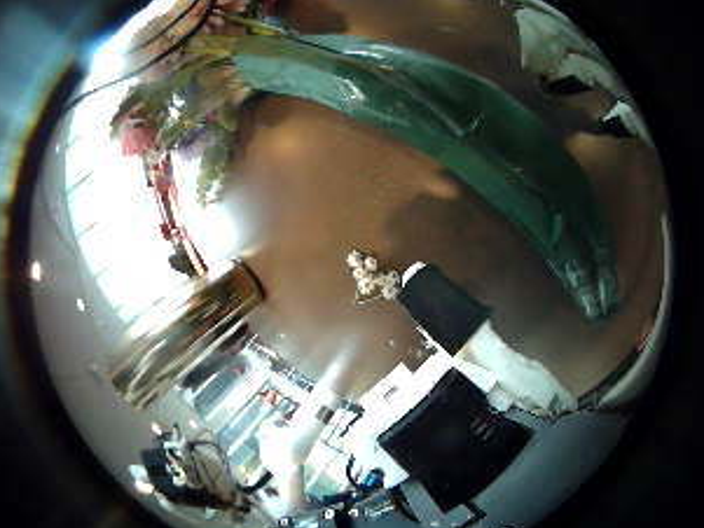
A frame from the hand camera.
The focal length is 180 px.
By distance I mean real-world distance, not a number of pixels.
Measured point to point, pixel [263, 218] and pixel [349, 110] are 5.9 in apart.
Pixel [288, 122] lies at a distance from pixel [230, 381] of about 230.8 in.
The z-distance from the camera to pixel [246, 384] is 144.3 in.
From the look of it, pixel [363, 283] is 4.7 in from the camera.
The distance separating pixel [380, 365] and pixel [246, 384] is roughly 212.5 in.
